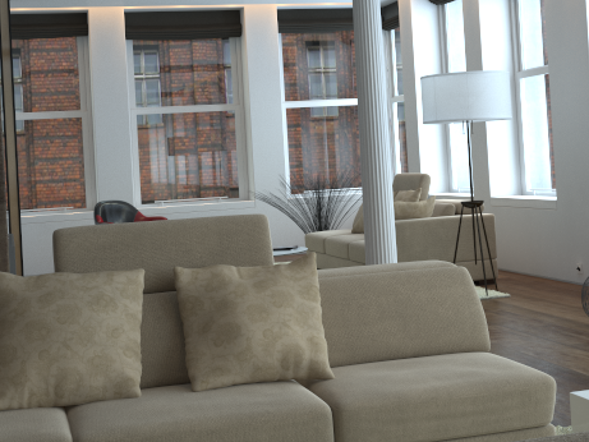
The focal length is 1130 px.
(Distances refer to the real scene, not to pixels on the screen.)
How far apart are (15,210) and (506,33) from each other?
16.9 feet

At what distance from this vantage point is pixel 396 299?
14.0 feet

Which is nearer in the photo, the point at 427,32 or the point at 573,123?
the point at 573,123

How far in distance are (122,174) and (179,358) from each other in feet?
30.7

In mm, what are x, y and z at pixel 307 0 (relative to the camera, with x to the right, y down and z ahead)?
(148, -2589, 13169)

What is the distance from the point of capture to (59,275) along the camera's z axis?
3.95 metres

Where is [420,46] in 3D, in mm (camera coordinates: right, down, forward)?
(1399, -1929, 12390)

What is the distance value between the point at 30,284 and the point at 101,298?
252 millimetres

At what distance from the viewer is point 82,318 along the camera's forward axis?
12.6ft

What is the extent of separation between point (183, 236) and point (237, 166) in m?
9.68

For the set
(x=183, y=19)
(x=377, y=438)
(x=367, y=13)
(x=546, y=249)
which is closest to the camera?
(x=377, y=438)

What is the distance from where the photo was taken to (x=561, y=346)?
6.39 metres

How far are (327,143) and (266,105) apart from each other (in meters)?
1.02

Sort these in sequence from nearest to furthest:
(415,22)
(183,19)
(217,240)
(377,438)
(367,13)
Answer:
(377,438)
(217,240)
(367,13)
(415,22)
(183,19)

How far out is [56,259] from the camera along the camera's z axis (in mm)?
4077

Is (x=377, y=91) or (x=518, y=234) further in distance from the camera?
(x=518, y=234)

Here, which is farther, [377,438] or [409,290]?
[409,290]

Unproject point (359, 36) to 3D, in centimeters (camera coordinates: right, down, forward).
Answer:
(38, -107, 647)

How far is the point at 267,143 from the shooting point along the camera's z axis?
1357cm

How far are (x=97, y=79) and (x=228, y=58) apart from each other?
1.66m

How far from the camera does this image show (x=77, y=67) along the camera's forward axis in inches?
526

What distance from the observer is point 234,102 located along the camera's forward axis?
544 inches

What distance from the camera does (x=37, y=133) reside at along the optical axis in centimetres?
1325
